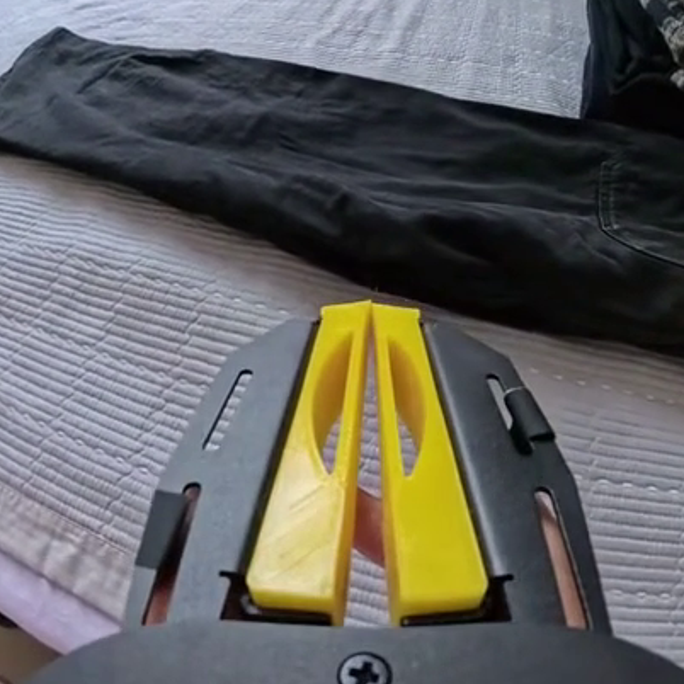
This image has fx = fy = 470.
- Can you tell me which is farther away, pixel (655,79) or pixel (480,33)?
- Pixel (480,33).
- Depth order question: does pixel (106,140) come after pixel (203,339) going away from the camera? Reply YES or NO.
- YES.
- Find out if pixel (625,402) is farther than 80cm from the camera
Reply YES or NO.
- NO.
- Which of these is closer to the viewer: pixel (14,390) or pixel (7,162)?
- Pixel (14,390).
